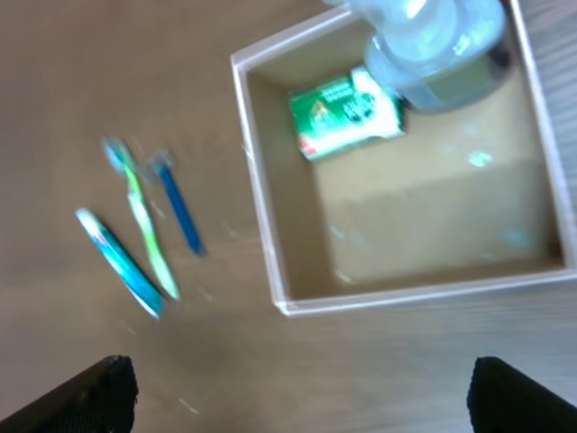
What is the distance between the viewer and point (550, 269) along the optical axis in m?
0.245

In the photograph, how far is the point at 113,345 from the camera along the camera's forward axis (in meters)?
0.552

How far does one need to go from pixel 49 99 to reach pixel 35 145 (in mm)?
69

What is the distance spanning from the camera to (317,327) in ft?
1.354

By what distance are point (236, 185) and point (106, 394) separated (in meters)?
0.375

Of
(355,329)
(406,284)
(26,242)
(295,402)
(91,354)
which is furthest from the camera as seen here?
(26,242)

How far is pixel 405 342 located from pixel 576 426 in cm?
32.5

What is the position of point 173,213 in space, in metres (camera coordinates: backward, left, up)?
(-0.498, 0.130, 0.003)

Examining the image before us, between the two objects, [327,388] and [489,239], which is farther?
[327,388]

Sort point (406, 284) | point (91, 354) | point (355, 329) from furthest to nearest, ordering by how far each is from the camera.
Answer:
point (91, 354), point (355, 329), point (406, 284)

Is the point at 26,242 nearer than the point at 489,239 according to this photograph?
No

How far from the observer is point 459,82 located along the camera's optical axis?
11.12 inches

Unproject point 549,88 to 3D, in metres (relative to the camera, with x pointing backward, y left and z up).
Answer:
(-0.317, -0.190, 0.093)

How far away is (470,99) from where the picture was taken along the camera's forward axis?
326 millimetres

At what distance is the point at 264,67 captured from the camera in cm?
33.0

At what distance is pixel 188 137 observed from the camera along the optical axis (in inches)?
19.07

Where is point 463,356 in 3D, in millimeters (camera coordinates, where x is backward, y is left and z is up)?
(-350, -141, -113)

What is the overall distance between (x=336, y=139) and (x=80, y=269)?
1.317ft

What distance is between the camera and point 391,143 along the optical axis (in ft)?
1.220

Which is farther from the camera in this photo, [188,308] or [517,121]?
[188,308]

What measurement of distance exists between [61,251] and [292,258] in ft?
1.334

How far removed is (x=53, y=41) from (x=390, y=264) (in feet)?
1.763

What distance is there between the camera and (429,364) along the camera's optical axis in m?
0.363
